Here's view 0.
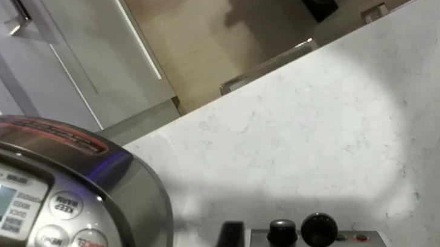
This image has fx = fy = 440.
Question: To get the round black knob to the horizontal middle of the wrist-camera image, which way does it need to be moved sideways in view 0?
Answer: left

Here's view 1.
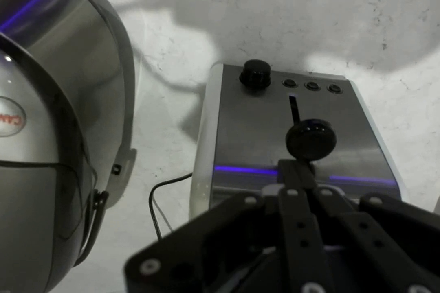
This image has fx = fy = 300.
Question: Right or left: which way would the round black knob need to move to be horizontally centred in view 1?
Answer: left

